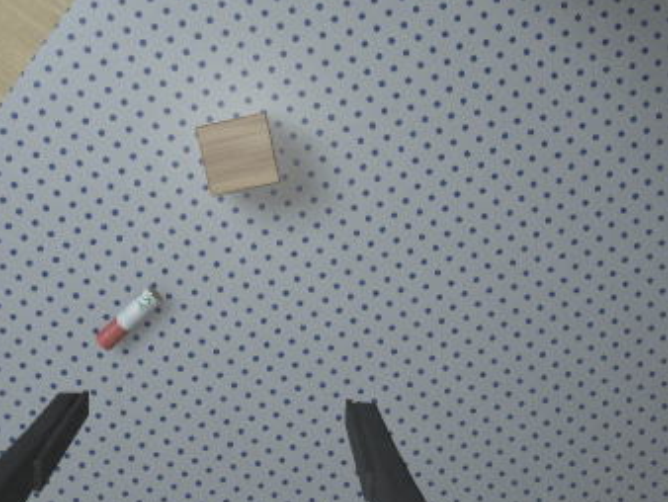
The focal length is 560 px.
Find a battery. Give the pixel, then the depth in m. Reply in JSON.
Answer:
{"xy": [129, 319], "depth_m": 0.474}

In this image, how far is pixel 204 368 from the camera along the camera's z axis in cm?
51.4

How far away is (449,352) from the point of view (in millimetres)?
547

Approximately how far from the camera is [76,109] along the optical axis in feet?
1.45

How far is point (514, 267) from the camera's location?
53.7cm

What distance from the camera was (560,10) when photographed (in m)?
0.49

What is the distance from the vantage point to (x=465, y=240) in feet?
1.72

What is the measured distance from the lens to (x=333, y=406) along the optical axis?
54.3 cm

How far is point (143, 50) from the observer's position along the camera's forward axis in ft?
1.44

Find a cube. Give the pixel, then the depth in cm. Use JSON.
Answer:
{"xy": [238, 155], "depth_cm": 41.8}
